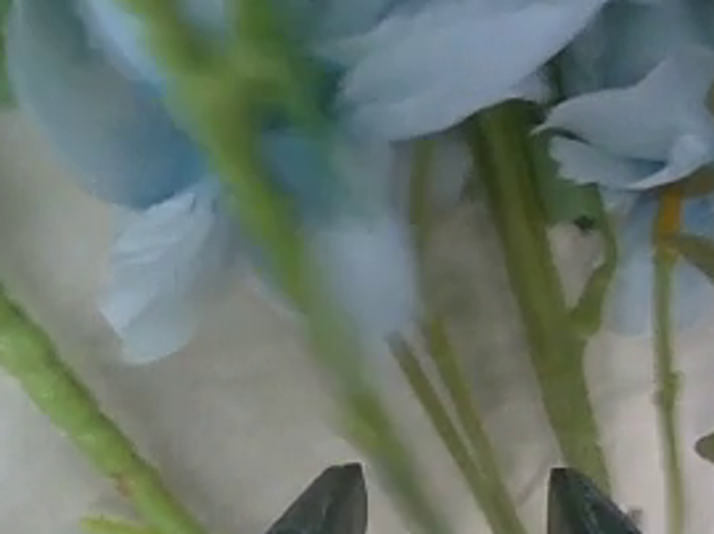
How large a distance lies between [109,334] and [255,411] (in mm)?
25

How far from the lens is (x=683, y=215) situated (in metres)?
0.141

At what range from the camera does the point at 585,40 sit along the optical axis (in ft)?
0.397

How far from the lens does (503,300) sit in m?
0.166

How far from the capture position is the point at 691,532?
0.641ft

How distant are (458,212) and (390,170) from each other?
42 millimetres

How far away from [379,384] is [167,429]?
0.033 meters

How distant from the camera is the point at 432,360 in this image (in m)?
0.165

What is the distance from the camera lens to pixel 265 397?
15.8 cm

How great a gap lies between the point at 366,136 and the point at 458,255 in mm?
51

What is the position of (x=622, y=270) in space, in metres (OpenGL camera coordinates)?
(0.040, -0.001, -0.151)

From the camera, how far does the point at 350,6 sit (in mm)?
110

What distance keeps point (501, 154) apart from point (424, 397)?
0.146ft

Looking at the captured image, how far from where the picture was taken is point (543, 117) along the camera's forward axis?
0.430 ft

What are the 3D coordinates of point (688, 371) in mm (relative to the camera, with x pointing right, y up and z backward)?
(62, -19, -187)

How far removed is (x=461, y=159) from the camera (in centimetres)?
15.4

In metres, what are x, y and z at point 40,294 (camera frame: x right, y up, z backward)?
(-0.042, -0.004, -0.143)
